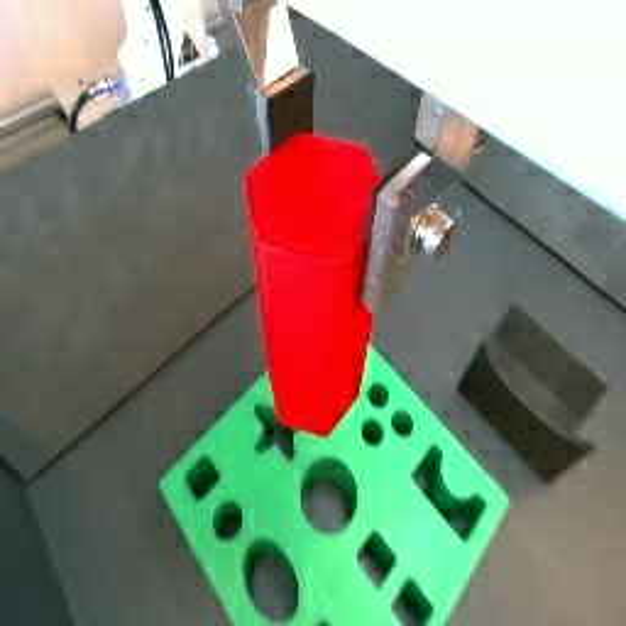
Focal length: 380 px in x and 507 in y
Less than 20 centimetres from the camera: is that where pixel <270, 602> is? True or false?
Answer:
False.
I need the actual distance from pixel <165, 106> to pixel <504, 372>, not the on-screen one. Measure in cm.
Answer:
46.4 centimetres.
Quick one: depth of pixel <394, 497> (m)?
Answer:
0.350 metres.
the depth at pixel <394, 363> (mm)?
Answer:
471 millimetres.
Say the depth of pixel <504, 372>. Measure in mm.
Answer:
462 millimetres.
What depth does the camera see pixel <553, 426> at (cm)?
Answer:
37.2 centimetres.
